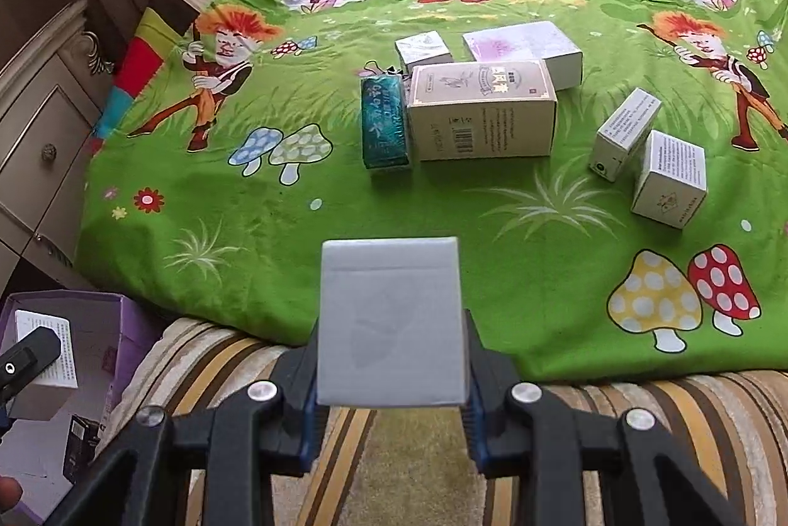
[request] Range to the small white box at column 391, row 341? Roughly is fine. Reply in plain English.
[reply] I'd say 3 inches.
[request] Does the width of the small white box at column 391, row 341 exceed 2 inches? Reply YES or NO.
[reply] NO
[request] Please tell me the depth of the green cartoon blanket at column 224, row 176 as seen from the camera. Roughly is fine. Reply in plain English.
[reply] The camera is 12 inches from the green cartoon blanket.
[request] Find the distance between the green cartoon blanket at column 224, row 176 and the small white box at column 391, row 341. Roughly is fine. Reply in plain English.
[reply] That's roughly 11 inches.
